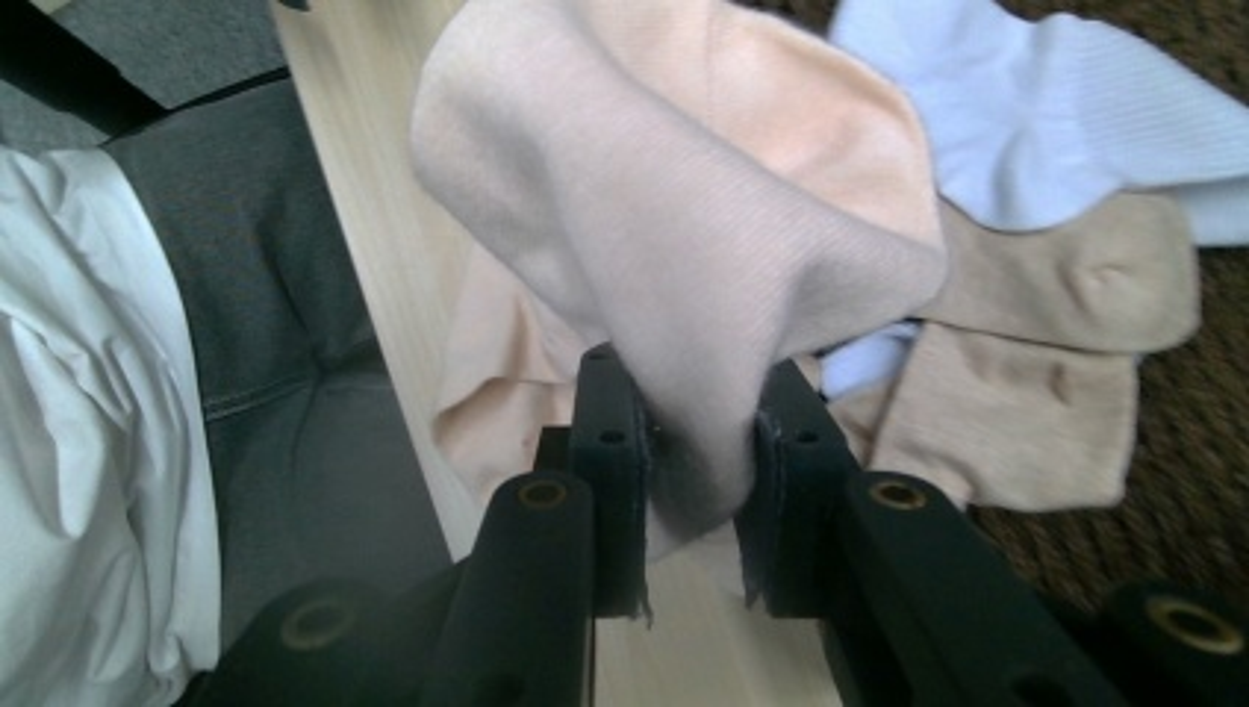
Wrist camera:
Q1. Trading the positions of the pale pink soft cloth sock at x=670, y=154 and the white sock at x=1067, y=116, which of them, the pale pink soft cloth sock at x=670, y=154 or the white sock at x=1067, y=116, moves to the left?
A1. the white sock

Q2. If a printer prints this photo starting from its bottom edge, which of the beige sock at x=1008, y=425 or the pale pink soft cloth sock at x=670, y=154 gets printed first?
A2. the beige sock

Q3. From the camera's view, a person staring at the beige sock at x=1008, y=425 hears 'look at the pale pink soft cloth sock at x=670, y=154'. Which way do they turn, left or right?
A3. left

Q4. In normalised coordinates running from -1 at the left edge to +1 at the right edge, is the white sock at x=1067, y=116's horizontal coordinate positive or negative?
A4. positive

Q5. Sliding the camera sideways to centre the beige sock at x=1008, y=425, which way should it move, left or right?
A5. right

